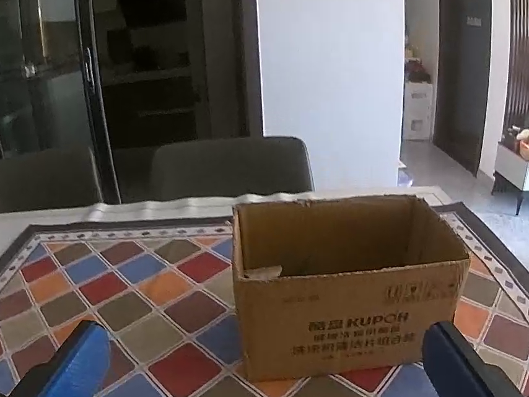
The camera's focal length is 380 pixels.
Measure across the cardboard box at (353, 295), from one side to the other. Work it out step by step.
True size ~ 20.7 cm
Edge pixels: (345, 195), (360, 371)
Size in the image = sqrt((360 - 345)**2 + (371 - 195)**2) = 177 px
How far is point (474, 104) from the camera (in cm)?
282.5
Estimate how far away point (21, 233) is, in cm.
73.7
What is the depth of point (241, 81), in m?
1.512
